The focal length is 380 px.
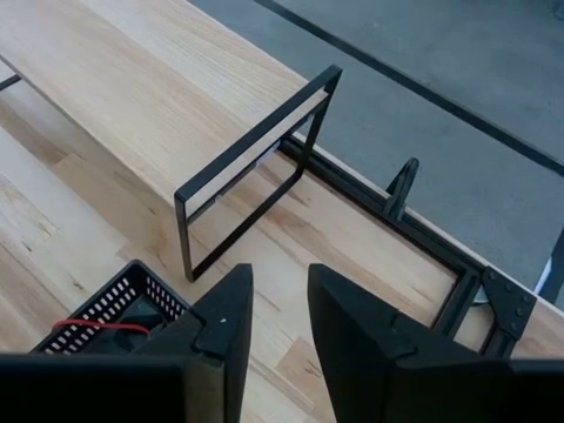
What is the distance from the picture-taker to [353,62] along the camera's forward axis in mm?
1990

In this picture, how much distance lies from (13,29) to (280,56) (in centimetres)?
169.4

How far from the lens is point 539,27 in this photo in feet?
7.893

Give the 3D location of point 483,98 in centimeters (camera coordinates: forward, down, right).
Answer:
(201.4, -57.0, 100.5)

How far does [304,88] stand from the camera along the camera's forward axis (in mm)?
340

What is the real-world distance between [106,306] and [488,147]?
6.230 feet

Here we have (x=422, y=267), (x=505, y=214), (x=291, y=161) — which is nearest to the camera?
(x=422, y=267)

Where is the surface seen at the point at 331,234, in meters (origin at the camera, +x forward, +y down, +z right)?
(0.479, 0.028, 0.060)

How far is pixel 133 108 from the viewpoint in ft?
1.103

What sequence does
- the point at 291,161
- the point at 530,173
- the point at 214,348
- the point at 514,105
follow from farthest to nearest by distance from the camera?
the point at 514,105
the point at 530,173
the point at 291,161
the point at 214,348

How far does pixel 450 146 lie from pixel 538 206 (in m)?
0.434

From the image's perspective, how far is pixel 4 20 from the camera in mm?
365

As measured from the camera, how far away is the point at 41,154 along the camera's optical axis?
46.2 centimetres

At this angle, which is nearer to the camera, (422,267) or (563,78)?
(422,267)

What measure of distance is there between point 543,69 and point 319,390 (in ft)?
8.091

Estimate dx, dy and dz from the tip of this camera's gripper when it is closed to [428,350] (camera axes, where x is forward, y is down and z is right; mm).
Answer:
(-48, 3, 23)

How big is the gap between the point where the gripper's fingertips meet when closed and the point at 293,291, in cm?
33.3

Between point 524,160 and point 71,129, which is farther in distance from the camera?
point 524,160

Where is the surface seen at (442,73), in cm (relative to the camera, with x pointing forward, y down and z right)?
(205.7, -71.5, 82.3)

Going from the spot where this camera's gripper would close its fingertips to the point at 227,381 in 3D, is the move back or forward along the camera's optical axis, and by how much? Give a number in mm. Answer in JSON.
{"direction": "back", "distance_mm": 49}

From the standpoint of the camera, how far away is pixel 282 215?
48.0cm

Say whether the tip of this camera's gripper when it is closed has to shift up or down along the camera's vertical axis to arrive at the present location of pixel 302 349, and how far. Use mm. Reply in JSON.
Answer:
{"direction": "down", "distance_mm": 126}

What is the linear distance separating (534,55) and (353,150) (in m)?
1.359

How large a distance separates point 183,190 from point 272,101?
149 mm

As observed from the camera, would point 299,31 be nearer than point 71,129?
No

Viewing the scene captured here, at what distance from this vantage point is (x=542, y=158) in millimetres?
1872

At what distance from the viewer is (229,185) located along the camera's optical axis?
0.314 m
